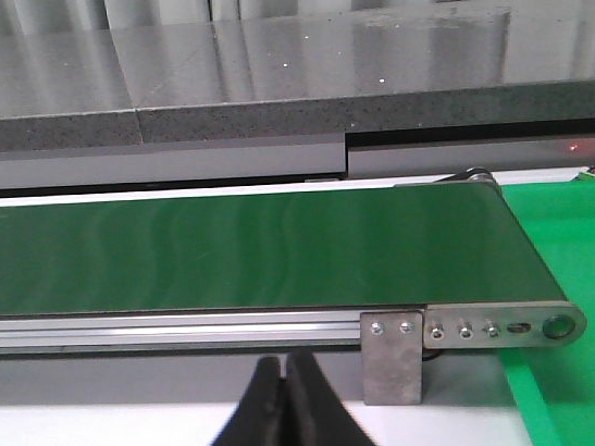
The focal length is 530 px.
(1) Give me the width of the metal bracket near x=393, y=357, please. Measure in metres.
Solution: Maybe 0.033 m.
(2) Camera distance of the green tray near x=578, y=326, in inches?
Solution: It's roughly 10.7 in from the lens.
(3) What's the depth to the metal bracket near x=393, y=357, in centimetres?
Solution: Around 29.7 cm.
